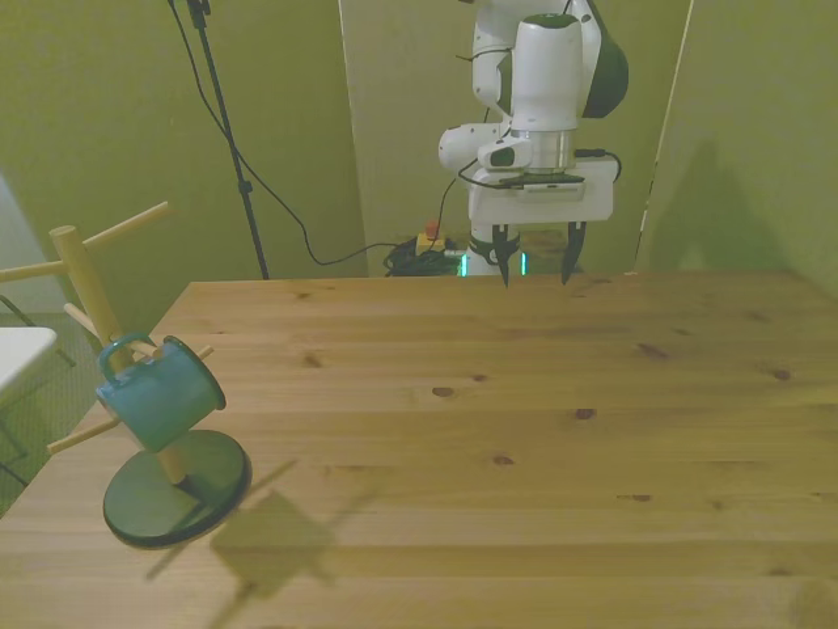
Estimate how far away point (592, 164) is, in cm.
69.2
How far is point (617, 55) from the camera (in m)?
0.681
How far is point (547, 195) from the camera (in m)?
0.699
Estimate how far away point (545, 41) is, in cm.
59.7
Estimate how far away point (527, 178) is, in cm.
68.7
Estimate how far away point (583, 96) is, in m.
0.698
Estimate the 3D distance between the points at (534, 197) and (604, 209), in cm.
9.8
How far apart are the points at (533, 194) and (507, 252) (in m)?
0.089
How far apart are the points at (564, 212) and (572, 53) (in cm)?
19.8
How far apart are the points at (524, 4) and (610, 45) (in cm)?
18.7
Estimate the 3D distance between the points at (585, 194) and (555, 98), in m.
0.139
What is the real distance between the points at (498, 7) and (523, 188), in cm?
34.2
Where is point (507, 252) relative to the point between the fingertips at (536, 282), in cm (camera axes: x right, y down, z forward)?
-4.9, -4.1, -3.3
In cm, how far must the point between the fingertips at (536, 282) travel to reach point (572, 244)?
7.8
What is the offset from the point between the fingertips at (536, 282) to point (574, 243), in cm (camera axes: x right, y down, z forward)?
4.5, -5.4, -4.0
